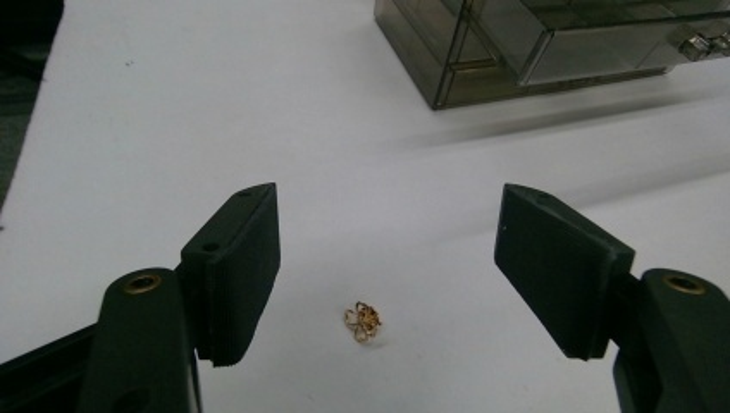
1. In the real world, how wide is the tiny gold flower-shaped ornament (cm)?
1.5
2. How far apart, point to point, are the tiny gold flower-shaped ornament at x=362, y=320 and the drawer box at x=553, y=42 (cm)?
15.6
